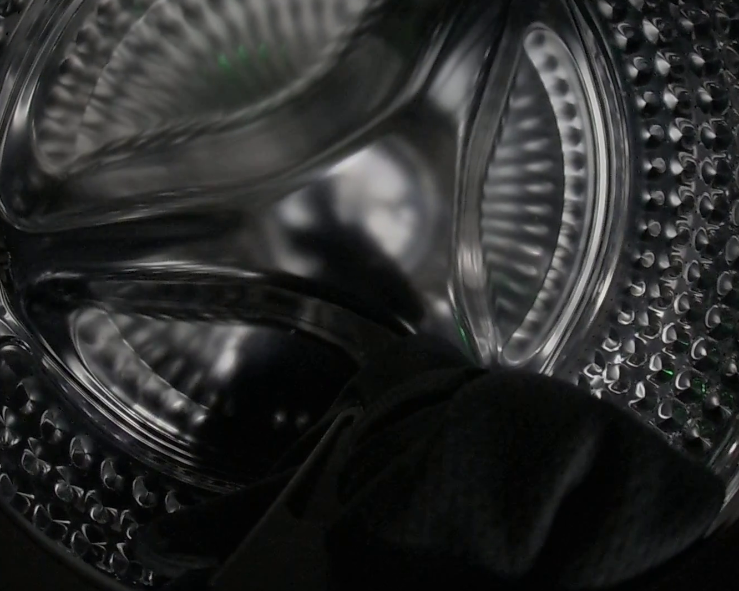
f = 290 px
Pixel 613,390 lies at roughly 21.2 cm from the camera.
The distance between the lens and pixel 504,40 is 13.2 cm.
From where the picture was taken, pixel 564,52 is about 15.1 cm away.
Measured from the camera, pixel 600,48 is 14.0 cm away.
